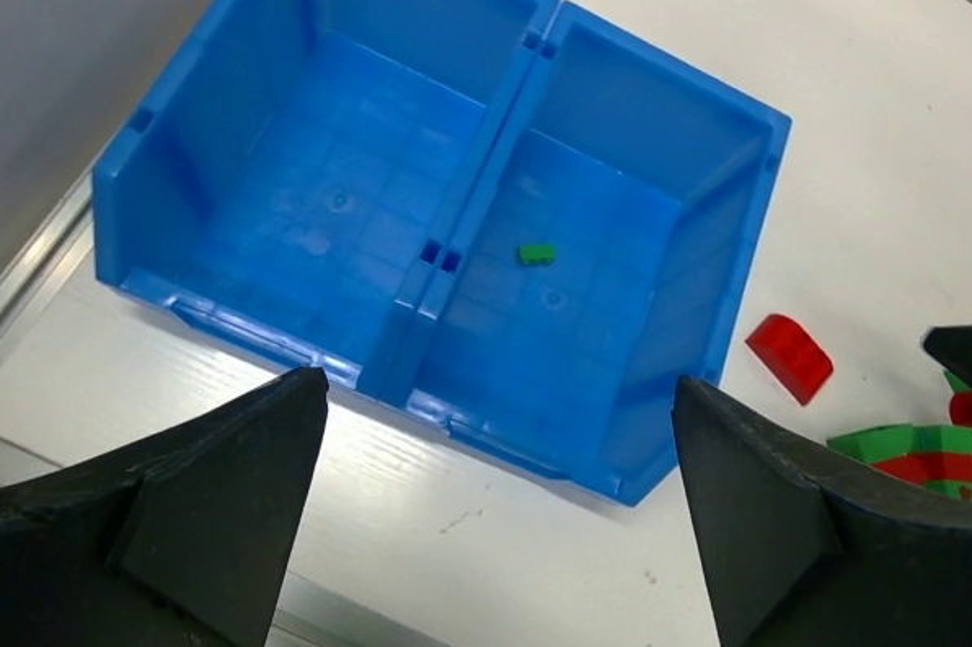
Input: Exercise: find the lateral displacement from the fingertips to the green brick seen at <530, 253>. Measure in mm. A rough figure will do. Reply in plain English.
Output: That's 10 millimeters right.
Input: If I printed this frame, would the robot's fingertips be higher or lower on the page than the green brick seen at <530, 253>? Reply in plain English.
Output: In the frame, the robot's fingertips appear lower than the green brick seen at <530, 253>.
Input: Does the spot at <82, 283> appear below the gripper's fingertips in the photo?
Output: No.
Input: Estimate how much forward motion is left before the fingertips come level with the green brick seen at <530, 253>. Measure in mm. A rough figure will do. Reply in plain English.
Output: The green brick seen at <530, 253> is 218 millimeters ahead.
